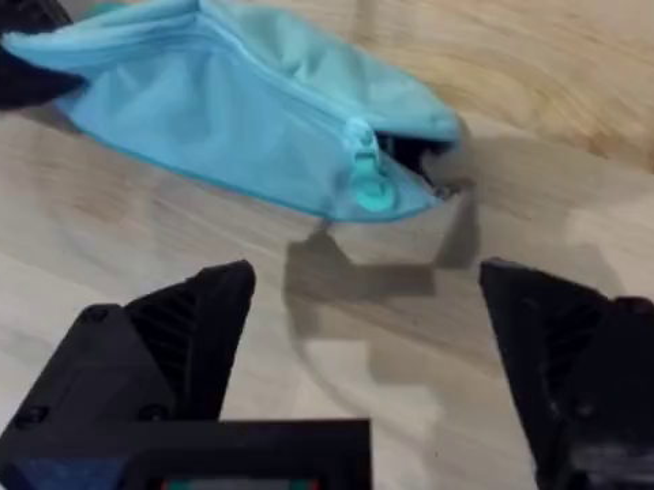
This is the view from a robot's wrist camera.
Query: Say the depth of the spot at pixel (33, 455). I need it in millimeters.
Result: Around 104 mm.
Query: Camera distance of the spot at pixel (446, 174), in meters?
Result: Close to 0.282 m.
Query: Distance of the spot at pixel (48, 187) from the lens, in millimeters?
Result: The depth is 333 mm.
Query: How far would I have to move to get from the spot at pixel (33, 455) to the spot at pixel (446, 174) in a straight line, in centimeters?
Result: That's roughly 23.4 cm.
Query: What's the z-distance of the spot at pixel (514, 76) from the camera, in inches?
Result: It's 10.6 in away.
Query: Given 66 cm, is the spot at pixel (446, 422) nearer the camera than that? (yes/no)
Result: yes
